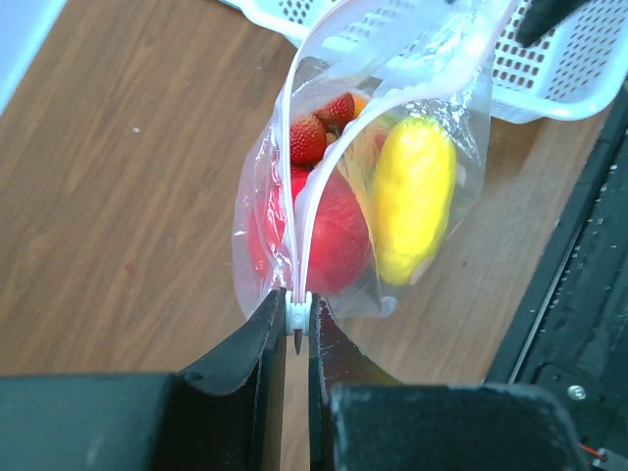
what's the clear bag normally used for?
storing food or small items
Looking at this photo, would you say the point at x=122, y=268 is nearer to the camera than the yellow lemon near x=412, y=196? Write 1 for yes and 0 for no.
0
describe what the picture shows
A black gripper is holding the zip slider of a clear bag with red and yellow fruit-like items in it, over a brown wood-look surface with white perforated plastic at the top.
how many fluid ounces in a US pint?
There are 16 US fluid ounces in a US pint.
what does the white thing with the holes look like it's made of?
It looks like plastic.
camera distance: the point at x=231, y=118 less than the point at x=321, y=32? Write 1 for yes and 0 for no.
0
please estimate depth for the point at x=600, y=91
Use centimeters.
about 29.9 centimeters
